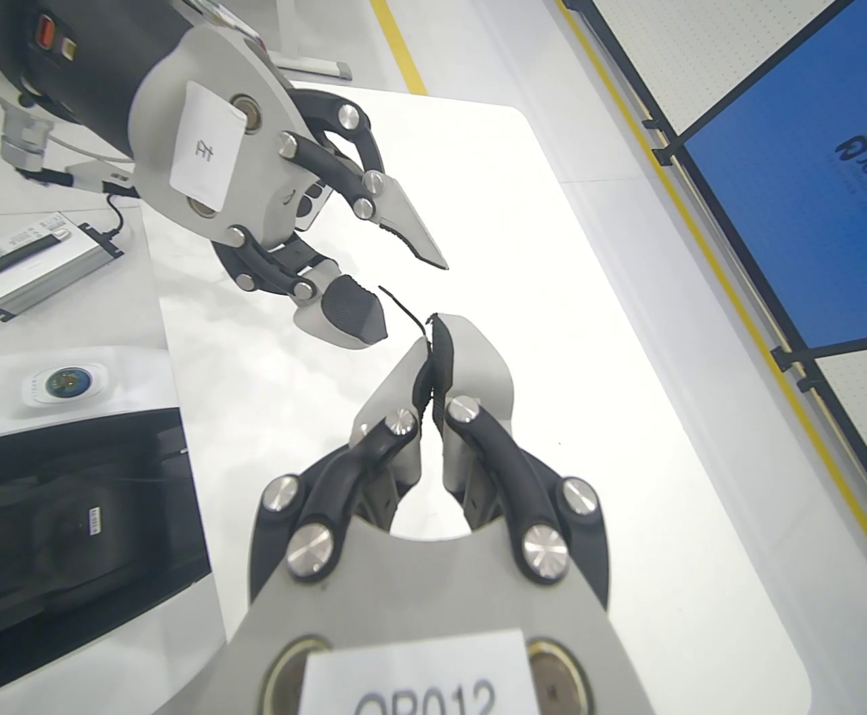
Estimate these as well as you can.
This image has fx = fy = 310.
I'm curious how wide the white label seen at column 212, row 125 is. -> From the image, the width of the white label seen at column 212, row 125 is estimated at 2.2 cm.
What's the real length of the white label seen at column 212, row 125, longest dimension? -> Based on the photo, the length of the white label seen at column 212, row 125 is estimated at 3.8 cm.
